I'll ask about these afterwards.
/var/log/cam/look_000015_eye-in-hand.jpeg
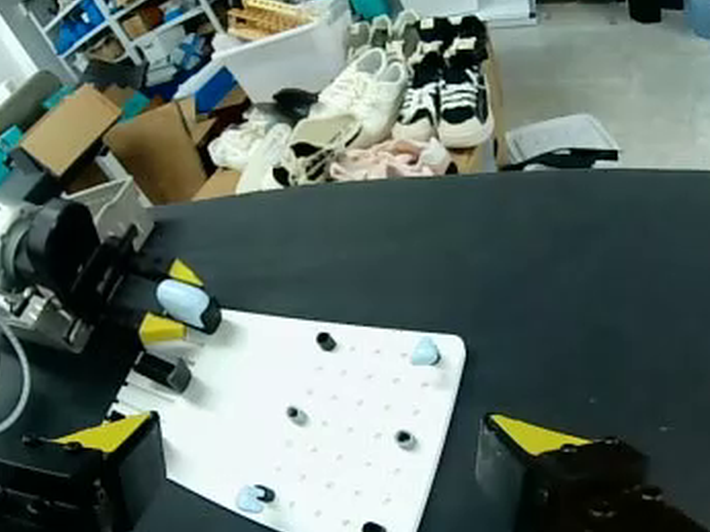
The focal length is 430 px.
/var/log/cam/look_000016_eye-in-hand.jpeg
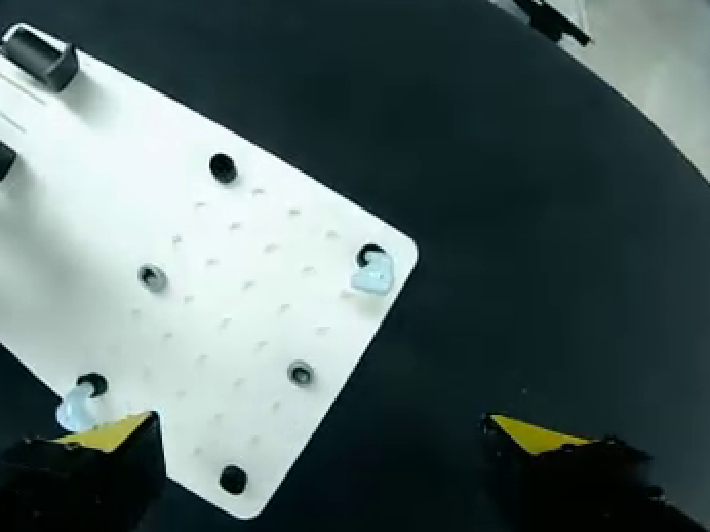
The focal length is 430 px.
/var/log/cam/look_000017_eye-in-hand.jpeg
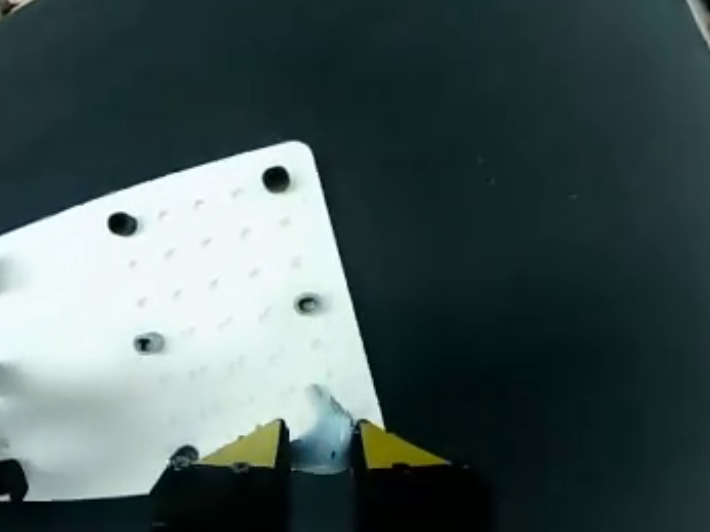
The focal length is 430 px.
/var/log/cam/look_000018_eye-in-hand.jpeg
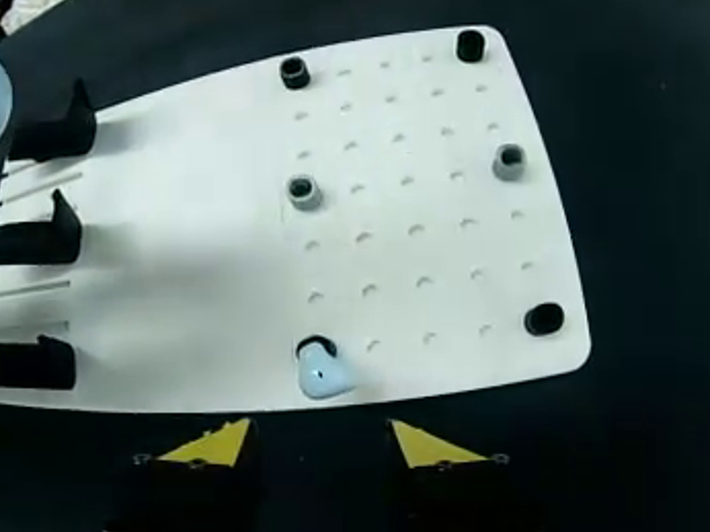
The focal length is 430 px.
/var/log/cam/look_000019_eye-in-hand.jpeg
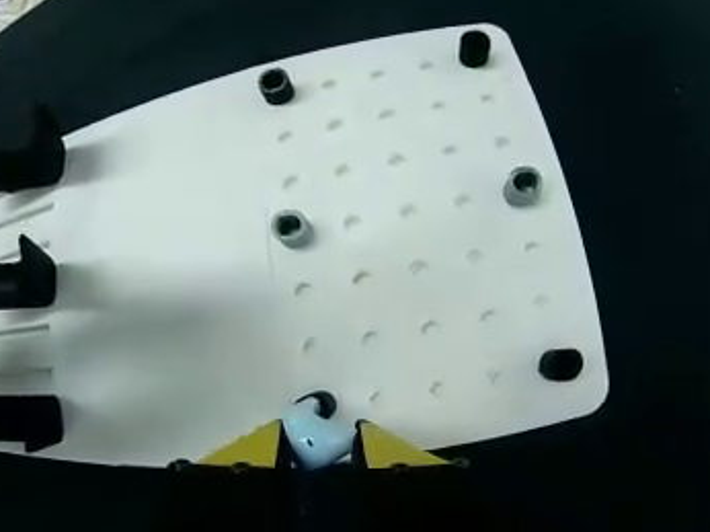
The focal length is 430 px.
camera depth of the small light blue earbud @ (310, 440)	0.10 m
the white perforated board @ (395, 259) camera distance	0.14 m
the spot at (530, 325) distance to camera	0.13 m
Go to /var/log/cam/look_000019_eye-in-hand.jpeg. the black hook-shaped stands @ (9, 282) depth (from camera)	0.14 m
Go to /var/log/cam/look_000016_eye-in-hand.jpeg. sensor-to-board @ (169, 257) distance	0.19 m
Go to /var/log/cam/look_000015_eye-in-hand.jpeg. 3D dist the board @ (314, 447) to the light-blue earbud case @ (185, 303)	0.16 m
